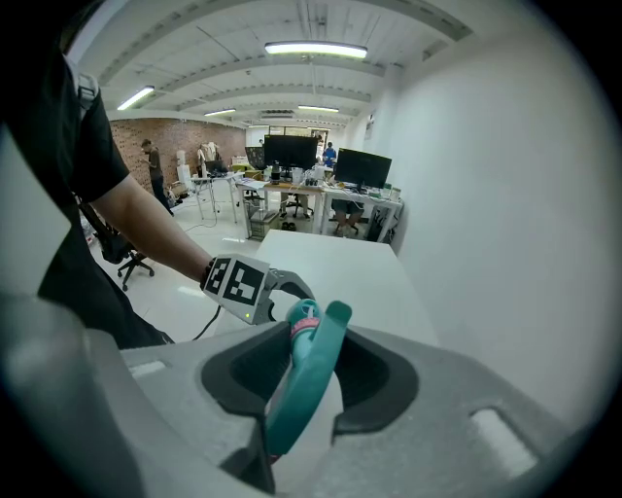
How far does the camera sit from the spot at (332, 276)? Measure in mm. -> 476 mm
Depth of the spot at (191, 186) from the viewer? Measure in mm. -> 3558 mm
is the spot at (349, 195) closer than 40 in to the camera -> no
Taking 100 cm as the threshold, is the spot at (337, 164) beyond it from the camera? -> yes
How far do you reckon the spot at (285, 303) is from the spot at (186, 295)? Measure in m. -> 1.358 m
